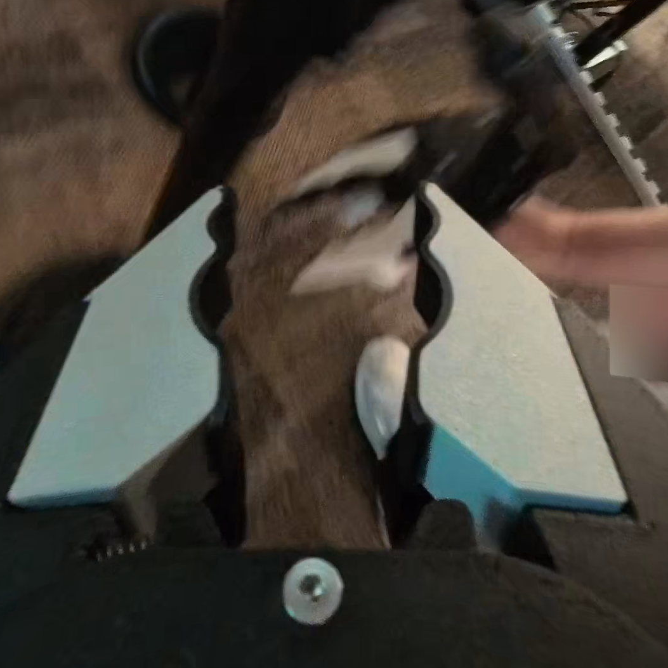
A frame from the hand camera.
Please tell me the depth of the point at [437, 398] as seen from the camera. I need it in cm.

It's 7.8 centimetres away.

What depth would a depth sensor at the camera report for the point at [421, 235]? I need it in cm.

The depth is 12.1 centimetres.

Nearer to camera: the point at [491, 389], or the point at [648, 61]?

The point at [491, 389] is closer to the camera.

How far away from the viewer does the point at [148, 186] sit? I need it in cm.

67.7 centimetres from the camera.

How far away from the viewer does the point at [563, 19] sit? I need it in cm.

About 118.8 centimetres from the camera.

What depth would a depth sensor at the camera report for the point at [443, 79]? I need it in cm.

It's roughly 100.1 centimetres from the lens.

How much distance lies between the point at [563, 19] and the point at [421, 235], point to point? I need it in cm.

Looks like 144.2 centimetres.

